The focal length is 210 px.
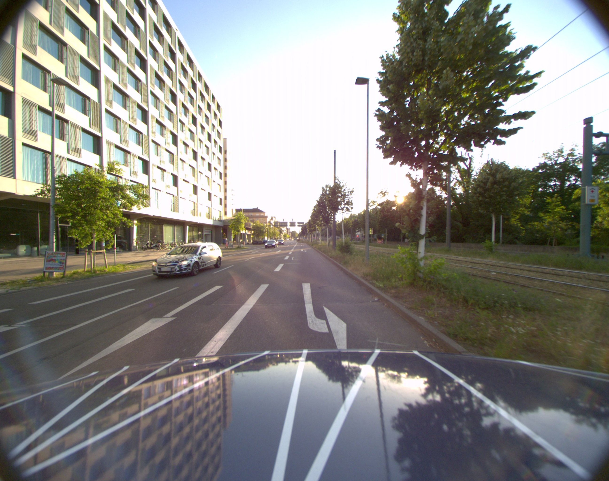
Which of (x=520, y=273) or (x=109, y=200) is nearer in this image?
(x=520, y=273)

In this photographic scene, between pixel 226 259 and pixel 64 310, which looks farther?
pixel 226 259

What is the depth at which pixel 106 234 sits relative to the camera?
11.9 metres

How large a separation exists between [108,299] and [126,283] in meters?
2.82

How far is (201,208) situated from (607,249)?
4802cm

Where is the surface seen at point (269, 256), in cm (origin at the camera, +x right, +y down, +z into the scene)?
(-349, 128, 2075)

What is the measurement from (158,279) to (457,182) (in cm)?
4344

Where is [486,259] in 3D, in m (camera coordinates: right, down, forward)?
(11.48, 1.04, 13.54)

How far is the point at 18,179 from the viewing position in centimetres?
1302

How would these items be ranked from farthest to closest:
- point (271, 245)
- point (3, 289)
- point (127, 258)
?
point (271, 245)
point (127, 258)
point (3, 289)

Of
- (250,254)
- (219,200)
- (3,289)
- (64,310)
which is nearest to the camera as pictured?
(64,310)

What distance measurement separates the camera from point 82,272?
11.4 m

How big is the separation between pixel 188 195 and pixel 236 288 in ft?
102

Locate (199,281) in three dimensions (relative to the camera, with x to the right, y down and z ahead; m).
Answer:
(-4.50, 1.63, 9.05)

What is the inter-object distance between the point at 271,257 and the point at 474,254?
1614cm

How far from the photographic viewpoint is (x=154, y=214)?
25.2m

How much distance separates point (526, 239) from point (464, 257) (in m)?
18.4

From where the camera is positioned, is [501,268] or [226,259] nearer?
[501,268]

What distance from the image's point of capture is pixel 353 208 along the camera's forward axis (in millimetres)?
15739

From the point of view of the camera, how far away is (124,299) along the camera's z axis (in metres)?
6.47

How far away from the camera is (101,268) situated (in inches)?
492

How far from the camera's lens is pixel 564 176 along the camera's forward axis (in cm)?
4454

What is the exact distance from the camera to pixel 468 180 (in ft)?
117
